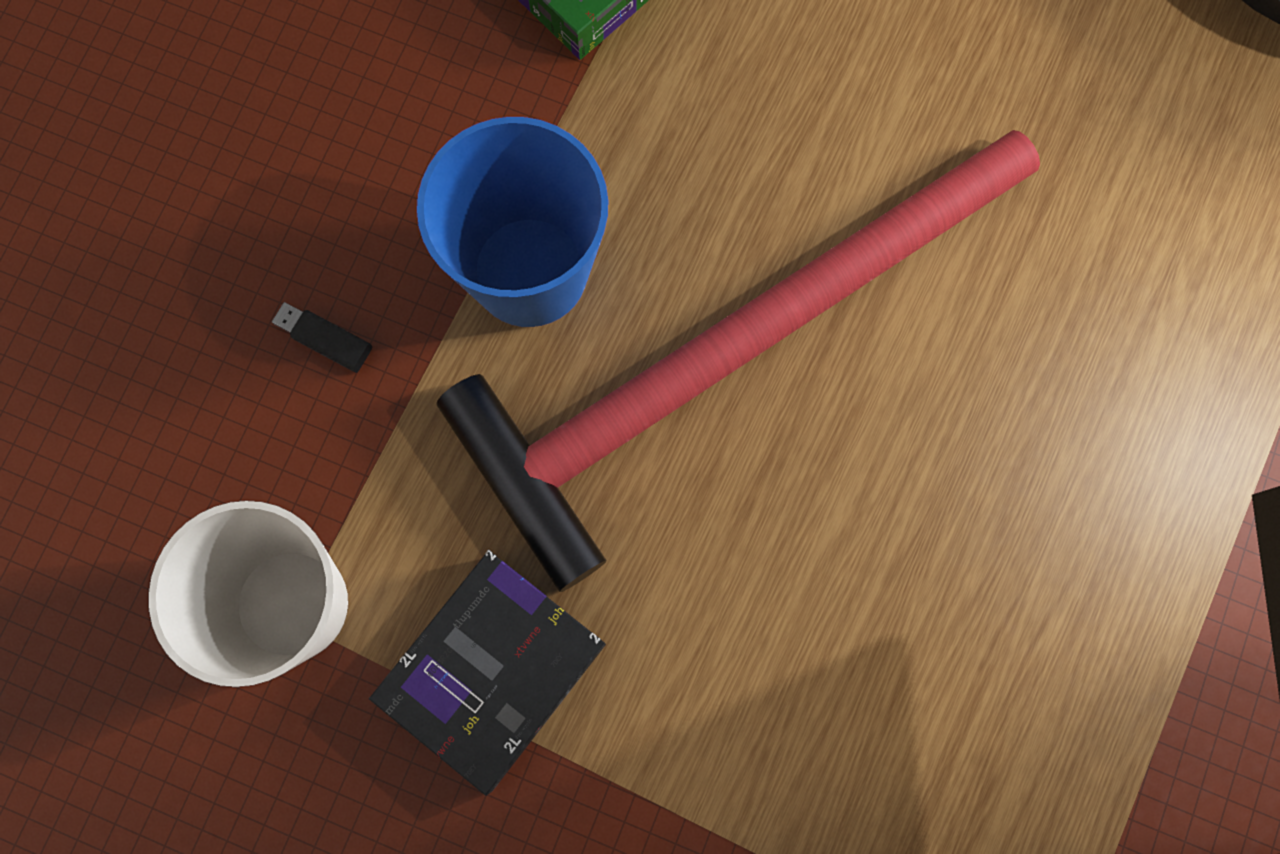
A straight line from the cup @ [515, 217] to the box @ [487, 673] would be 9.0 inches long.
A straight line from the plug @ [323, 337] to the surface at [302, 666] would be 6.3 inches long.
A straight line from the surface at [859, 527] to the surface at [324, 655] would be 10.5 inches long.
A straight line from the surface at [870, 262] to the surface at [556, 315] would be 6.2 inches long.
A straight line from the surface at [388, 389] to the surface at [1257, 586] would be 17.3 inches long.
